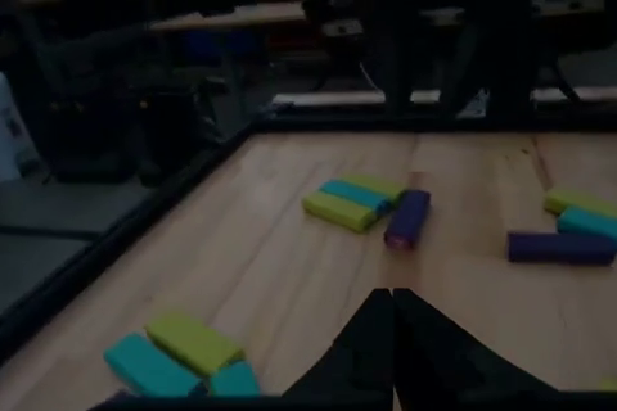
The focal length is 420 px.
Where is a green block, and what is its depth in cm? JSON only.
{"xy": [193, 344], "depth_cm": 26.8}
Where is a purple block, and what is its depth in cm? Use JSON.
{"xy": [401, 235], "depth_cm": 35.0}
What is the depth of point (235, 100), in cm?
324.3
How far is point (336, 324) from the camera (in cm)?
29.1
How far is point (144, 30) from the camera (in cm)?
322.1
